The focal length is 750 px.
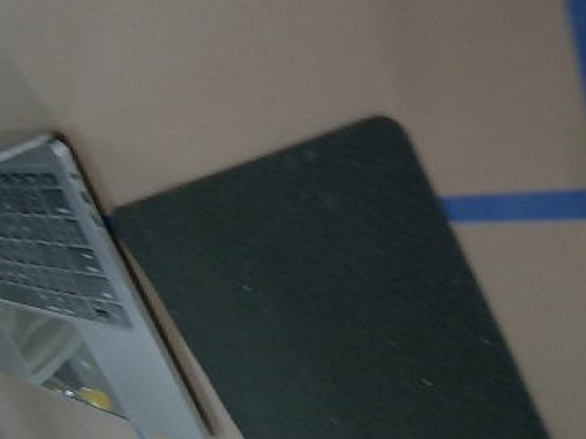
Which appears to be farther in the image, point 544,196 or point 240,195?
point 240,195

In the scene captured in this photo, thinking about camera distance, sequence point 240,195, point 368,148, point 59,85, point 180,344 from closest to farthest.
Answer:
point 368,148, point 240,195, point 59,85, point 180,344

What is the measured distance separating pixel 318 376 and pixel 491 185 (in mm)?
153

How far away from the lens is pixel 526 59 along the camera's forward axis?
0.19 m

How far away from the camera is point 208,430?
0.45m

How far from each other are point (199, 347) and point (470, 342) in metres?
0.18

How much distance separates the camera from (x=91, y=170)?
371mm

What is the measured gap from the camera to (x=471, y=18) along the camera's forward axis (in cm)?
19.8

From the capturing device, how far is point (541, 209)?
216mm

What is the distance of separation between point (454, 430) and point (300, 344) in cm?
7.8

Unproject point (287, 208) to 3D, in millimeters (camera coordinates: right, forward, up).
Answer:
(-2, 289, 4)

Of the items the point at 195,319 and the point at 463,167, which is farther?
the point at 195,319

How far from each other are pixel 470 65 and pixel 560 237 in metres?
0.06

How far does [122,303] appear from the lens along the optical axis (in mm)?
415

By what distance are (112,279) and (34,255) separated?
0.229 feet

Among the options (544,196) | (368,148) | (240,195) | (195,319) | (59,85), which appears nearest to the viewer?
(544,196)

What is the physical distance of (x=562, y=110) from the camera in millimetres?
195

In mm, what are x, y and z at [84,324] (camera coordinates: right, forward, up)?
(-126, 462, -64)

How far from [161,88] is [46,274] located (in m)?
0.20

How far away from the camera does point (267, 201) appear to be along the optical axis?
0.29 m

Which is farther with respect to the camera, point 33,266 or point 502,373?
point 33,266

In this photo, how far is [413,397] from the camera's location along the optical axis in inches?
11.99

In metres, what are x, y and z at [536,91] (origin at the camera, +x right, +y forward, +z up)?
(0.065, 0.197, 0.034)
